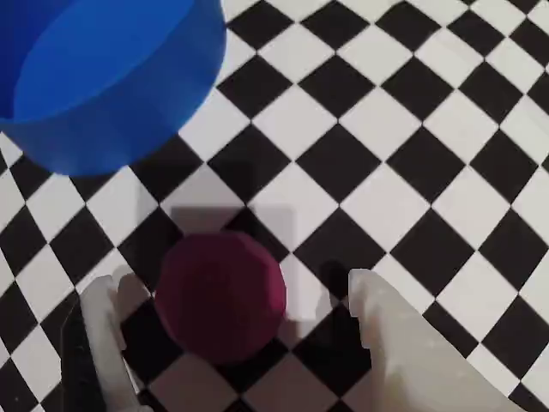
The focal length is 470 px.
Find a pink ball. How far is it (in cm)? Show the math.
Pixel: (220, 299)
Edge pixels: (215, 233), (225, 363)
Size in pixels = √((225 - 215)² + (363 - 233)²) = 130 px
Physical size ≈ 3.2 cm
Depth = focal length · physical size / size in pixels = 470 · 3.2 / 130 = 11.6 cm
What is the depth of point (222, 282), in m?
0.11
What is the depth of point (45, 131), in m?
0.12
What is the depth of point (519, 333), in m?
0.13
